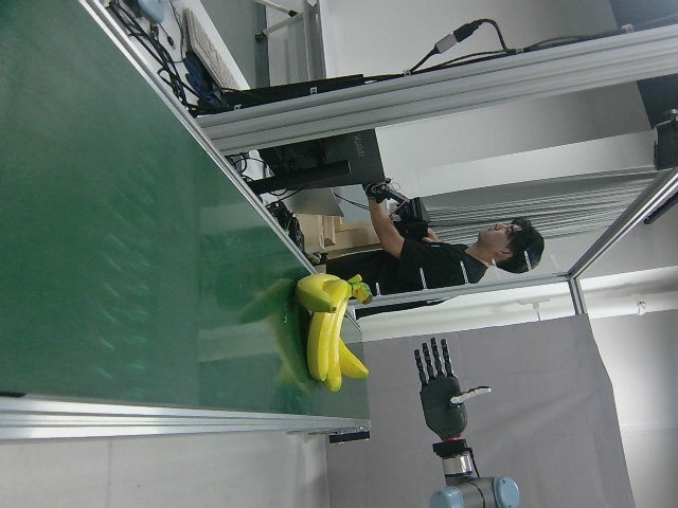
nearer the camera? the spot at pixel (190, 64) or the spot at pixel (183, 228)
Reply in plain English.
The spot at pixel (183, 228), by the look of it.
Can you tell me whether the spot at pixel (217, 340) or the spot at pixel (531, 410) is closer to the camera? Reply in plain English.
The spot at pixel (217, 340) is closer.
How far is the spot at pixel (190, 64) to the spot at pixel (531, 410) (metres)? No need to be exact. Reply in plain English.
I'd say 1.42 meters.
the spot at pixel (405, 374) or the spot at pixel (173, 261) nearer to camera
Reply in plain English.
Going with the spot at pixel (173, 261).
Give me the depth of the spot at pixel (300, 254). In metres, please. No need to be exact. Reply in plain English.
Maybe 0.86 meters.
